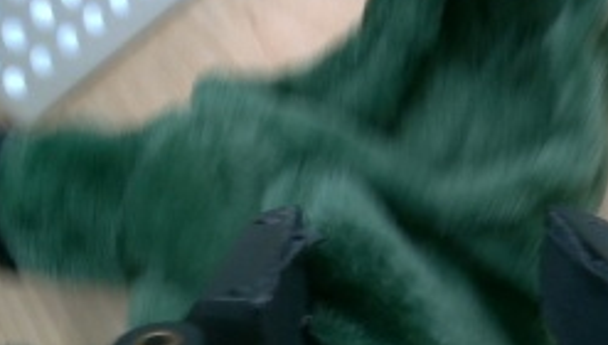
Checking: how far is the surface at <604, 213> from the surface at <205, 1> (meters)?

0.220 m

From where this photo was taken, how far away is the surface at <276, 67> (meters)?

0.235 m

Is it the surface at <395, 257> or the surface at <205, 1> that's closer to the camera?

the surface at <395, 257>

